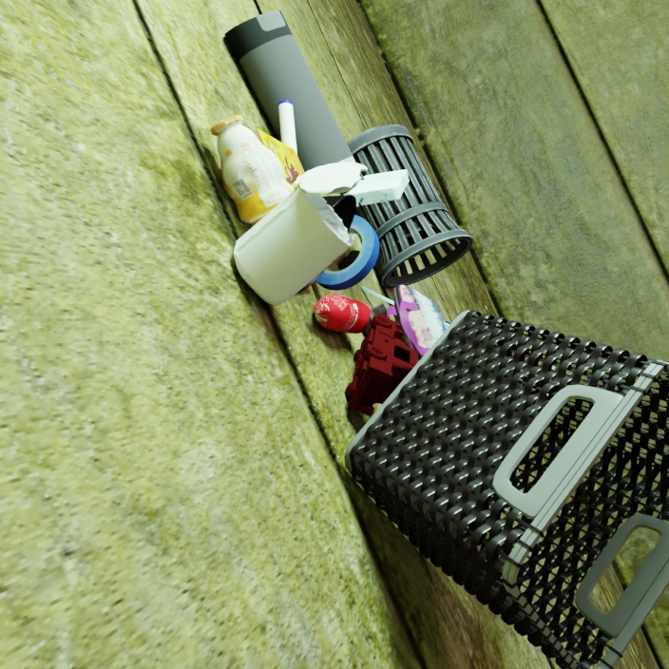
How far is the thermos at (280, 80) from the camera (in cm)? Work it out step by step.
Edges: (250, 18), (327, 163)
True size parallel to the image plane ≈ 22.2 cm
Apparent size = √((327 - 250)² + (163 - 18)²) = 164 px
Focal length ≈ 870 px
Distance from the camera = focal length · true size / apparent size = 870 · 22.2 / 164 = 117.8 cm
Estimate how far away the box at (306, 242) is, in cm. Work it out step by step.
Edges: (247, 284), (365, 167)
True size parallel to the image plane ≈ 15.8 cm
Apparent size = √((365 - 247)² + (284 - 167)²) = 166 px
Distance from the camera = focal length · true size / apparent size = 870 · 15.8 / 166 = 82.8 cm
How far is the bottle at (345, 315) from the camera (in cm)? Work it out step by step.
Edges: (313, 307), (369, 321)
True size parallel to the image plane ≈ 6.7 cm
Apparent size = √((369 - 313)² + (321 - 307)²) = 58 px
Distance from the camera = focal length · true size / apparent size = 870 · 6.7 / 58 = 100.5 cm
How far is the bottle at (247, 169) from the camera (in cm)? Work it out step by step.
Edges: (226, 118), (270, 209)
True size parallel to the image plane ≈ 10.4 cm
Apparent size = √((270 - 226)² + (209 - 118)²) = 101 px
Distance from the camera = focal length · true size / apparent size = 870 · 10.4 / 101 = 89.6 cm
